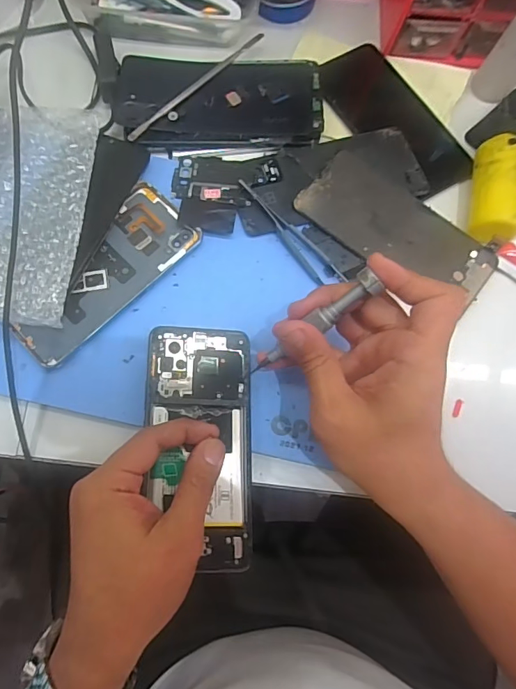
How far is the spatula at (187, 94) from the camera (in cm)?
38.7
